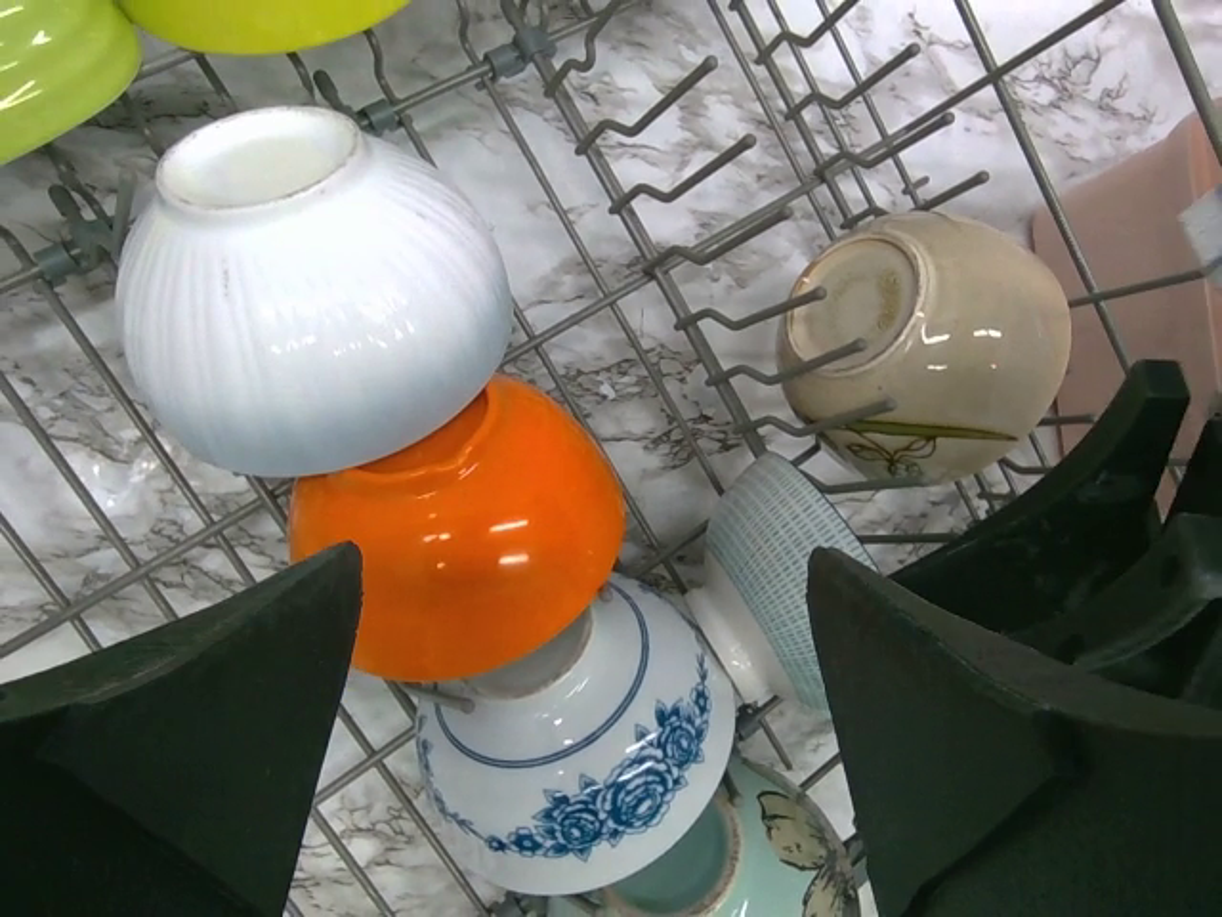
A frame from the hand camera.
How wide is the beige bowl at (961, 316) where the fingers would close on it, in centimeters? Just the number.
10.2
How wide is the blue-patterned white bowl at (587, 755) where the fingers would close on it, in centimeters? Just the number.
10.5
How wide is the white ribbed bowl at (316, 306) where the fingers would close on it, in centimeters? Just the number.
10.5
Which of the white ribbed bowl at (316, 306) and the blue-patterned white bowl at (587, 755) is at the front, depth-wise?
white ribbed bowl
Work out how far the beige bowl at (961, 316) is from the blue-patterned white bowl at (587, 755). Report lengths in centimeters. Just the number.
19.6
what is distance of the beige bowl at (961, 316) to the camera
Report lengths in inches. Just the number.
10.4
